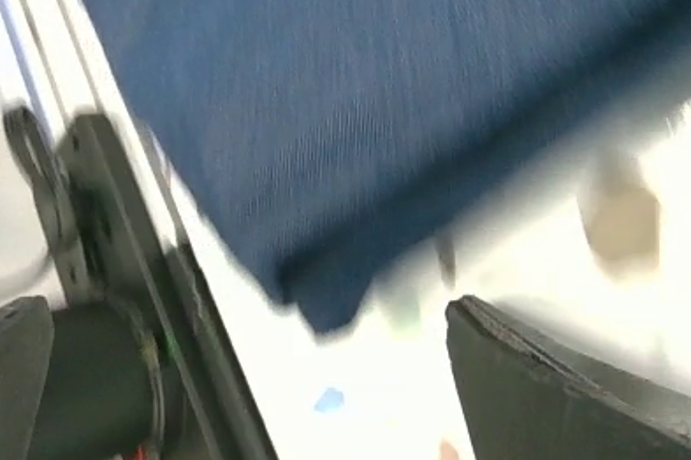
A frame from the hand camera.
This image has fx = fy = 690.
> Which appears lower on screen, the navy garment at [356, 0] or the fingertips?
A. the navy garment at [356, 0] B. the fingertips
B
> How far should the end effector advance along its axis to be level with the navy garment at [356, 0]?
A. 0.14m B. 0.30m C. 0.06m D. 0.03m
D
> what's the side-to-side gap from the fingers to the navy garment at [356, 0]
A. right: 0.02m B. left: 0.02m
A
